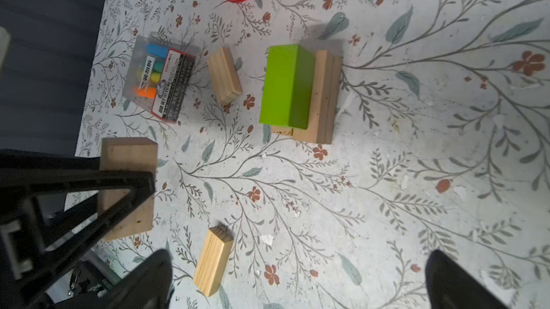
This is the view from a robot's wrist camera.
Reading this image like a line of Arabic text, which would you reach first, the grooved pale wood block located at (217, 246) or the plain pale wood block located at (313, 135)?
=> the plain pale wood block
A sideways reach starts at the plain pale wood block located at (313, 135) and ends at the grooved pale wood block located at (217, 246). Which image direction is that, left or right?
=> left
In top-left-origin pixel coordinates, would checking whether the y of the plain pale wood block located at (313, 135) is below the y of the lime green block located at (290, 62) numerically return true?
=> no
